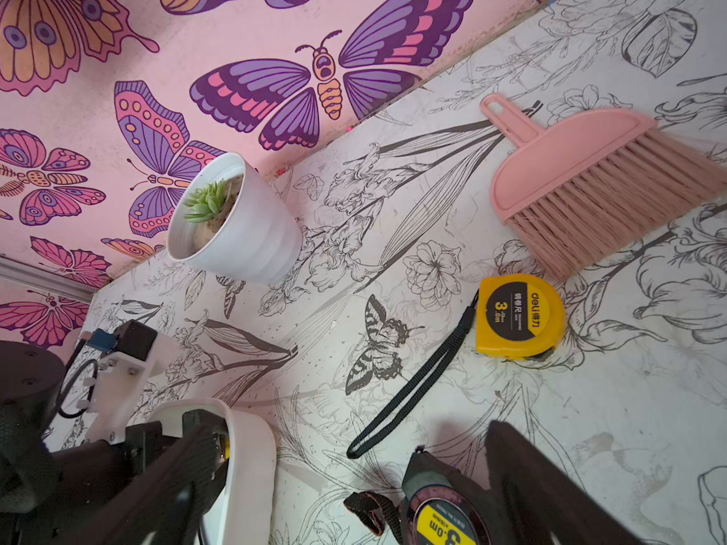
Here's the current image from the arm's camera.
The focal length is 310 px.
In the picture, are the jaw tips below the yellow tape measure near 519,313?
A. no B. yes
B
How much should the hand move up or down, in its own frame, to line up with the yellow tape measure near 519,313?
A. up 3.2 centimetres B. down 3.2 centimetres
B
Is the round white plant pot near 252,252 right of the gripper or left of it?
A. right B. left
B
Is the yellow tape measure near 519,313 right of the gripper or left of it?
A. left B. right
B
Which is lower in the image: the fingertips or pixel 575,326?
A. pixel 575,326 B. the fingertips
B
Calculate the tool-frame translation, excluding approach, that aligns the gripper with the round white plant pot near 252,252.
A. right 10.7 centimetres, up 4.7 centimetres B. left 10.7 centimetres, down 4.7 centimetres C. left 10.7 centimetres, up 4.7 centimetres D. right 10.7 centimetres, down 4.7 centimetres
B
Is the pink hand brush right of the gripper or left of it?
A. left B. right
B
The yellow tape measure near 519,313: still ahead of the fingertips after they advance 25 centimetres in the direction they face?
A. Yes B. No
B
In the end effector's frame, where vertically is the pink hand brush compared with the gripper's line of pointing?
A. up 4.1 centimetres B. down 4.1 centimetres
A
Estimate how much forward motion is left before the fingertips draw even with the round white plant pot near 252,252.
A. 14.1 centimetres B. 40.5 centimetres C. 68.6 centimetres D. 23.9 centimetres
D
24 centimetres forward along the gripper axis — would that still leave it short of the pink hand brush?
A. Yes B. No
B
